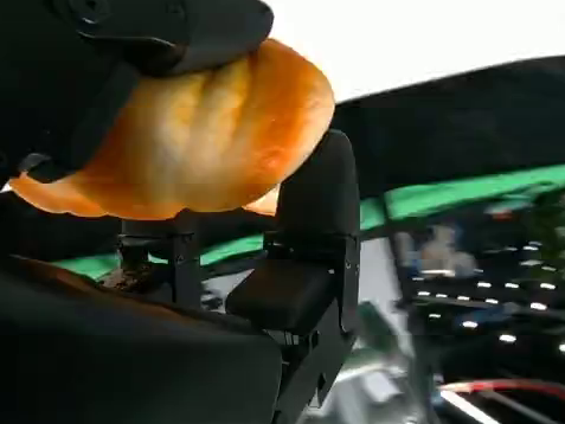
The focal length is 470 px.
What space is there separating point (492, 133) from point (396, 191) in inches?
7.65

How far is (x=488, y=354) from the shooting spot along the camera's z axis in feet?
14.344

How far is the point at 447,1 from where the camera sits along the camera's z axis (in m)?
0.306

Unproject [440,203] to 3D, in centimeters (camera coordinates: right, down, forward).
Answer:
(30.3, -1.7, 89.1)

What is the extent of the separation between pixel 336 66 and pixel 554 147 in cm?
59.0

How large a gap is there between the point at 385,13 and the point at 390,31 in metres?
0.029

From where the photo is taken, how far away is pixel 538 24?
0.384 m

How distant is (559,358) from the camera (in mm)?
4054

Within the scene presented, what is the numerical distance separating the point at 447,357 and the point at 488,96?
13.944 feet

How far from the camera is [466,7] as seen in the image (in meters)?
0.321

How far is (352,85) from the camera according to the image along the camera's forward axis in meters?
0.425

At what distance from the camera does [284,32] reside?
0.297m

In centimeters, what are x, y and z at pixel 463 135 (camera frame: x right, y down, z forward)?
(30.7, -12.9, 78.6)

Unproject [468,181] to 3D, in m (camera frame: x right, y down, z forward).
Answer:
(0.315, -0.051, 0.784)

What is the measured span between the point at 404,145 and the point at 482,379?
4.322m

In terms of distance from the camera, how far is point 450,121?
2.591 ft

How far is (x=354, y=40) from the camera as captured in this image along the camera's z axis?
332mm

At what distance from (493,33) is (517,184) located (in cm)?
57.0
